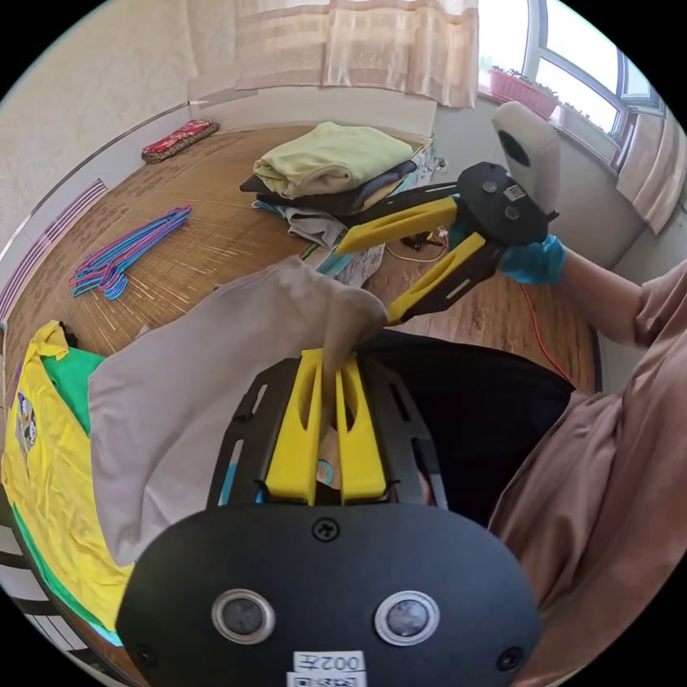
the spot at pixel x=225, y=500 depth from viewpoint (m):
0.056
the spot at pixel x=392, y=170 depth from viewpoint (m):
0.474
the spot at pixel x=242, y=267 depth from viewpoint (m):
0.434
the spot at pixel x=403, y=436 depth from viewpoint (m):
0.074
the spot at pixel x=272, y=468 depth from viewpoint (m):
0.064
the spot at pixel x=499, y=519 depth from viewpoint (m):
0.170
